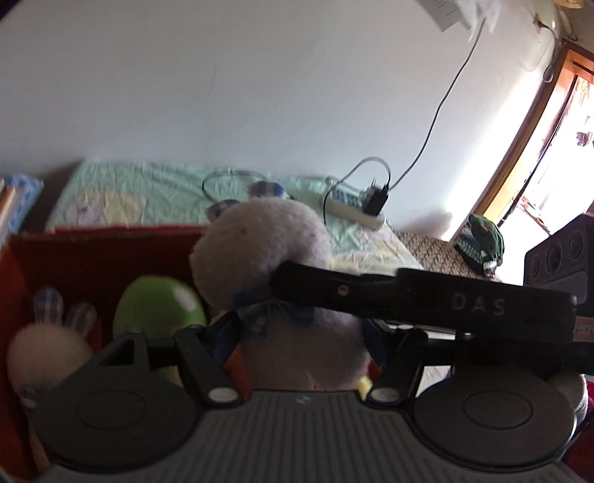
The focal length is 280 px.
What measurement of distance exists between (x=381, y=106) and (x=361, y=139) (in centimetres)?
11.7

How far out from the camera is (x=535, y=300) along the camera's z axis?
0.068m

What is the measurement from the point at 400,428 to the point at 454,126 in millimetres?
1091

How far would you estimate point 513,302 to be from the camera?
7.2cm

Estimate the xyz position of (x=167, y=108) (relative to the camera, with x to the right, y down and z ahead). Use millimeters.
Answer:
(-292, -289, 473)

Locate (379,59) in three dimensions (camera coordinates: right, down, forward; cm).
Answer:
(19.1, -48.9, 58.3)

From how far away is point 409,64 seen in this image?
0.620 meters

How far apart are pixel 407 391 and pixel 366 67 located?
0.737m

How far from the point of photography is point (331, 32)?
0.492 meters

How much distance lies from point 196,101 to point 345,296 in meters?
0.560

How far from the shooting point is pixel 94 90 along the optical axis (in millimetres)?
361

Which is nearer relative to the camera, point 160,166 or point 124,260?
point 124,260

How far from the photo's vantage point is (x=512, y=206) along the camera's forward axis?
1388mm

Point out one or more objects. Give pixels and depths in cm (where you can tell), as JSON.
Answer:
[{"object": "red box", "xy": [93, 260], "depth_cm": 18.6}, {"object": "white power strip", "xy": [353, 208], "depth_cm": 65.3}, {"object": "green toy", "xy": [160, 308]}, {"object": "larger grey-white plush rabbit", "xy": [260, 249], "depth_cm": 12.3}, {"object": "small white rabbit", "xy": [45, 346]}, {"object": "pale green bedsheet", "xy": [149, 186], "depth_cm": 46.4}]

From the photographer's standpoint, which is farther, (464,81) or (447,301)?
(464,81)

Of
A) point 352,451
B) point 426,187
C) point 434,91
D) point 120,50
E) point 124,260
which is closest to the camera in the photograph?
point 352,451

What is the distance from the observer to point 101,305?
8.27 inches

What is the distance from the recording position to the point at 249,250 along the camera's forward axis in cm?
12.2
